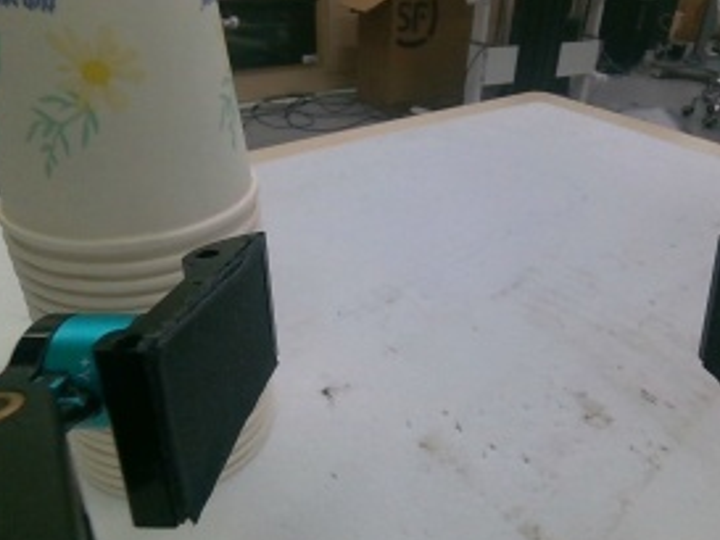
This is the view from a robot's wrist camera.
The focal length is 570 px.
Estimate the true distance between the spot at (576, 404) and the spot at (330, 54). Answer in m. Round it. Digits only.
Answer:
2.9
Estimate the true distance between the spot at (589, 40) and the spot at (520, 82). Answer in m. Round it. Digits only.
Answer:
1.3
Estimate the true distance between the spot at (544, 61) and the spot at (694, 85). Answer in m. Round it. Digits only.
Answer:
2.8
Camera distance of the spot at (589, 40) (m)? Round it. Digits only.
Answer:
2.5
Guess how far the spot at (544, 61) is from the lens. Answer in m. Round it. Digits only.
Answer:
1.4
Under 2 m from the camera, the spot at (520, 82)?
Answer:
Yes
